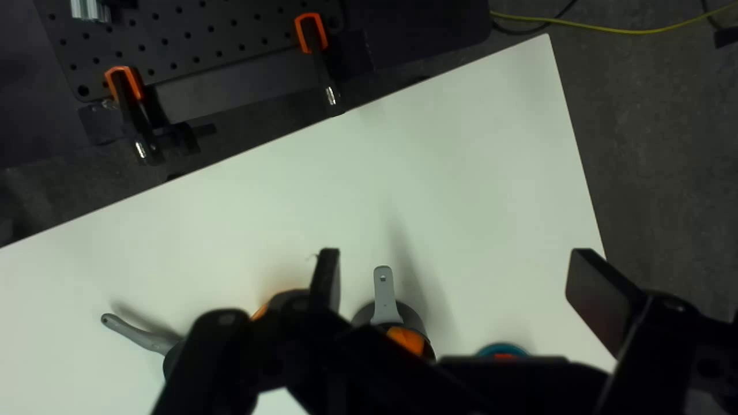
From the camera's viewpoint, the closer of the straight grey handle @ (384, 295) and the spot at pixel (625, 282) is the spot at pixel (625, 282).
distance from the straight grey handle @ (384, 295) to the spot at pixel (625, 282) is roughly 38.7 centimetres
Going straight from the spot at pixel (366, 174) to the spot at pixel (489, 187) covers 16.2 centimetres.
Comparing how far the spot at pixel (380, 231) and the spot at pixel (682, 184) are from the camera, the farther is the spot at pixel (682, 184).
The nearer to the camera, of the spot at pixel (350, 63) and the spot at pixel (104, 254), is the spot at pixel (350, 63).
